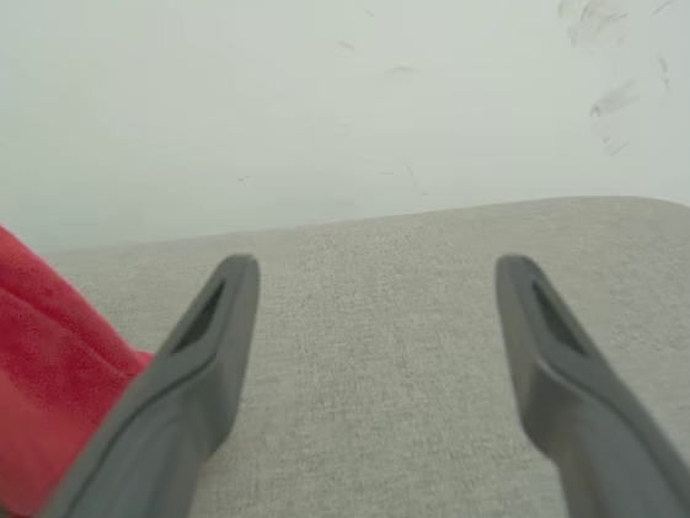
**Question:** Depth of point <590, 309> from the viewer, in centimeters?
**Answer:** 31.9 cm.

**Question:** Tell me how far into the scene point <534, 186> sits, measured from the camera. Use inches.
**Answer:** 24.0 in.

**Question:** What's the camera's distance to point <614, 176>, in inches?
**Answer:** 24.0 in.

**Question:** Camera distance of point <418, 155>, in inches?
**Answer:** 23.0 in.

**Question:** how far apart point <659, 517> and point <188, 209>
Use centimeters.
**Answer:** 56.5 cm.

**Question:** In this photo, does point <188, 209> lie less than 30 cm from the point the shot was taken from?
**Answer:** No.

